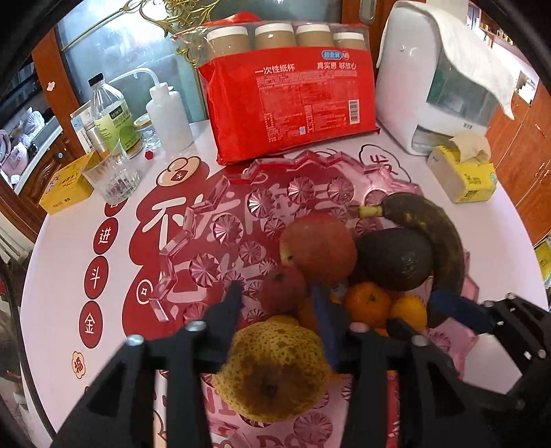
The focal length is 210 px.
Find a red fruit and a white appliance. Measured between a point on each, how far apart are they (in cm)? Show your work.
Red fruit: at (318, 244), depth ≈ 16.2 cm
White appliance: at (425, 101), depth ≈ 20.9 cm
Difference in the image plane ≈ 28.2 cm
Depth difference = 20.9 - 16.2 = 4.7 cm
Straight-line distance = √(difference in the image plane² + depth difference²) = √(28.2² + 4.7²) = 28.6 cm
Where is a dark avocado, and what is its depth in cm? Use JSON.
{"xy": [395, 258], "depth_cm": 15.0}
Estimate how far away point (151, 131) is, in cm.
31.0
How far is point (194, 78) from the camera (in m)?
0.33
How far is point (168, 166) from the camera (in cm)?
31.2
